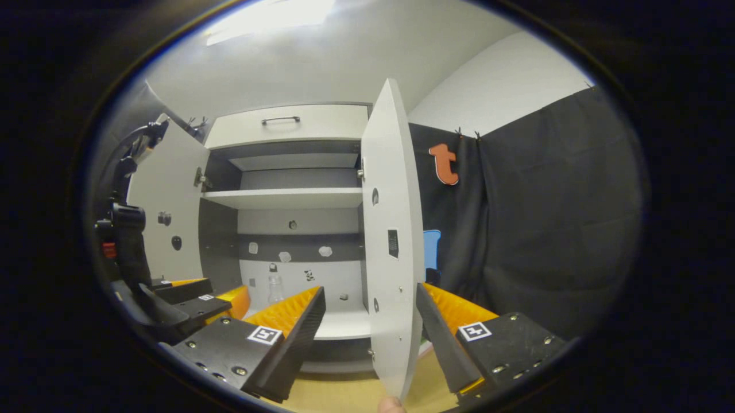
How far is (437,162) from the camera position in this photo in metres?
0.964

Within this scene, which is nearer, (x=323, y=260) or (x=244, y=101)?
(x=323, y=260)

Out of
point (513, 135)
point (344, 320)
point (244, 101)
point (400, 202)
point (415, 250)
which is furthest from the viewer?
point (244, 101)

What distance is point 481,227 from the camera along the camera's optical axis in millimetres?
963

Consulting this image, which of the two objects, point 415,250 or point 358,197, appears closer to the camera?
point 415,250

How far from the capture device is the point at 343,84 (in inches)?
56.63

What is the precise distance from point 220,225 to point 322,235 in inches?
15.29

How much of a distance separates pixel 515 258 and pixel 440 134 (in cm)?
97.1

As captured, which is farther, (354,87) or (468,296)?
(354,87)

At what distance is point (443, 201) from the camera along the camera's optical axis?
943 mm

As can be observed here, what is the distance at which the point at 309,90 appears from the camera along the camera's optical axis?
4.847 ft

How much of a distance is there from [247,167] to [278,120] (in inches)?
10.51

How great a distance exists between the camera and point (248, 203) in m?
0.507

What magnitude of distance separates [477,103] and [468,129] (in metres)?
0.275

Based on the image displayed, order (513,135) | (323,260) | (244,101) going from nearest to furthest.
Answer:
(323,260)
(513,135)
(244,101)

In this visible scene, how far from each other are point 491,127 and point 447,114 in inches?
21.07

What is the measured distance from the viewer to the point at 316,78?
131.3 centimetres

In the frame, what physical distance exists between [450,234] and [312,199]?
76.9 centimetres

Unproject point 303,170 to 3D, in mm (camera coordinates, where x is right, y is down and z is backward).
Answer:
(-260, -180, -687)

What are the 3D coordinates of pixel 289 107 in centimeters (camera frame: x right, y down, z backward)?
(-24.9, -36.7, -45.5)

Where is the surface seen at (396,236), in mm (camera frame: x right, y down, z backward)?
(39, 42, -251)

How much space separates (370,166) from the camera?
0.395m

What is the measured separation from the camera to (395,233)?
254 mm
